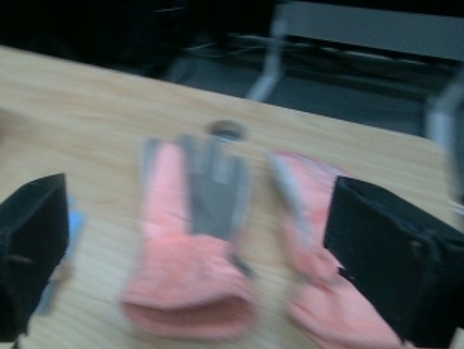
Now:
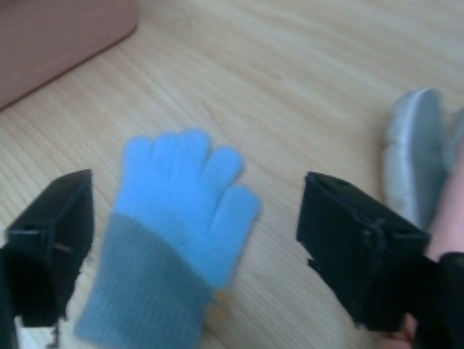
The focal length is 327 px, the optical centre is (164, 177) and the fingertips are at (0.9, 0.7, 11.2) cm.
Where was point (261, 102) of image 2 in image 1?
[82, 165]
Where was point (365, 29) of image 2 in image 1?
[136, 112]
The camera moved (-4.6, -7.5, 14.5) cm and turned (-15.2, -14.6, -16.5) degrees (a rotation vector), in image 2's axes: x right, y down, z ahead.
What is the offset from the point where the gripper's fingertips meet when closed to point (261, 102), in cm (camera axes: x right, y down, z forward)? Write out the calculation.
Match in image 1: (82, 165)
Lens distortion: small
Without the rotation = (82, 165) rotated by (15.2, 14.6, 16.5) degrees = (184, 66)
Disparity in x = 184 - 261 = -77 px
Pixels from centre = 184 - 164 = 20 px
Depth = (focal length · move right - pixels from centre · move ahead) / disparity = (327 · (-4.6) - 20 · 14.5) / (-77) = (-1504.2 - 290) / (-77) = -1794.2 / (-77) = 23.3 cm
Right of the camera = (x - centre x) · depth / focal length = (261 - 164) · 23.3 / 327 = 6.9 cm
Down from the camera = (y - centre y) · depth / focal length = (102 - 177) · 23.3 / 327 = -5.3 cm
Offset = (right, down, depth) - fingertips = (6.9, -5.3, 23.3) - (0.9, 0.7, 11.2) = (6.0, -6.0, 12.1) cm
Is that point where the fingertips would close? no
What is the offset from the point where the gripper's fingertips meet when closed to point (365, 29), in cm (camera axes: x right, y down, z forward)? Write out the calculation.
Match in image 1: (136, 112)
Lens distortion: small
Without the rotation = (136, 112) rotated by (15.2, 14.6, 16.5) degrees = (256, 20)
Disparity in x = 256 - 365 = -109 px
Pixels from centre = 256 - 164 = 92 px
Depth = (focal length · move right - pixels from centre · move ahead) / disparity = (327 · (-4.6) - 92 · 14.5) / (-109) = (-1504.2 - 1334) / (-109) = -2838.2 / (-109) = 26.0 cm
Right of the camera ≈ 16.3 cm
Down from the camera ≈ -12.0 cm
Offset = (right, down, depth) - fingertips = (16.3, -12.0, 26.0) - (0.9, 0.7, 11.2) = (15.4, -12.7, 14.8) cm
Is that point where the fingertips would close? no
